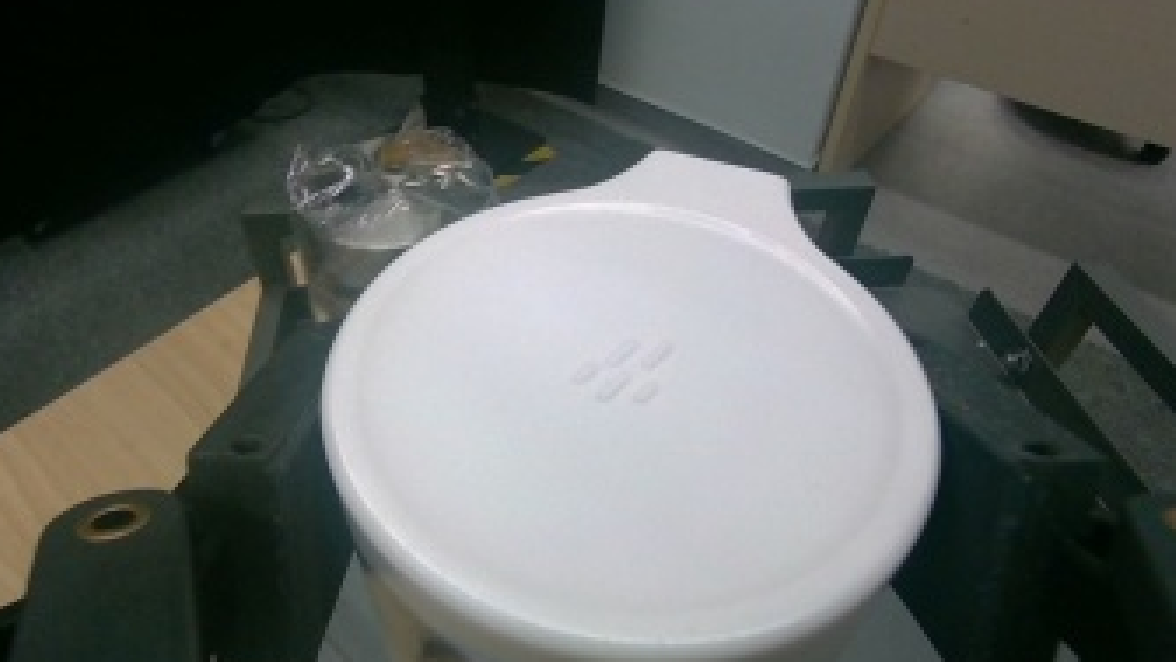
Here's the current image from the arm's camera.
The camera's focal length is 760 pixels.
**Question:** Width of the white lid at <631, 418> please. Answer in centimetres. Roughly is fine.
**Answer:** 6

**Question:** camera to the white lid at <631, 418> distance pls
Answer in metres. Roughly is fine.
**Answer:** 0.08

